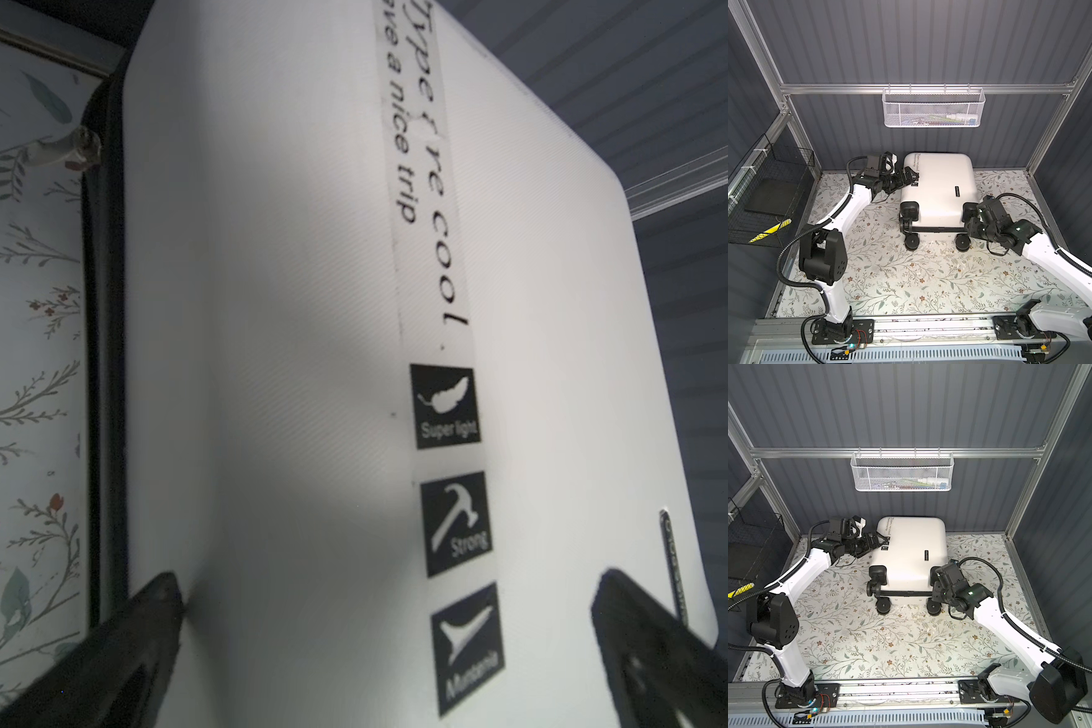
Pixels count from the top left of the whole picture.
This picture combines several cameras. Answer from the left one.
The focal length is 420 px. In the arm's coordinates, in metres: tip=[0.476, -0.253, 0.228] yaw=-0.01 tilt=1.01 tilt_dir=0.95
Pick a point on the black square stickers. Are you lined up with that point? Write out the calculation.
Black square stickers: at (454, 524)
Where the gripper would land if it went straight down: (385, 597)
Gap right in the picture ≈ 0.022 m
Gap up in the picture ≈ 0.013 m
Picture right, in the arm's axes = (cos(yaw), sin(yaw)) = (cos(-0.01), sin(-0.01)) = (1.000, -0.010)
Picture up, in the arm's axes = (-sin(yaw), cos(yaw)) = (0.010, 1.000)
Move = gap right × picture right + gap up × picture up = 0.022 × (1.000, -0.010) + 0.013 × (0.010, 1.000) = (0.022, 0.013) m
Goal = tip + move = (0.476, -0.253) + (0.022, 0.013) = (0.498, -0.240) m
Length of the move = √(0.022² + 0.013²) = 0.026 m
Lined up (within 0.02 m)? 0.026 ≥ 0.02, so no
